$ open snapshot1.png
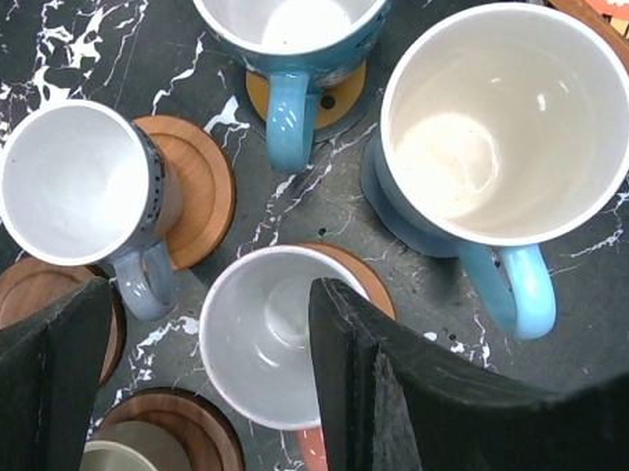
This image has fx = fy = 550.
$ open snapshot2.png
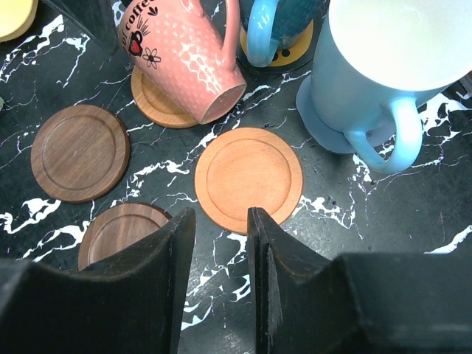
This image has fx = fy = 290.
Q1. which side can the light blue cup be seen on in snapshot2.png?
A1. right

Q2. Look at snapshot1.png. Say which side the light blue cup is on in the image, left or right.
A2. right

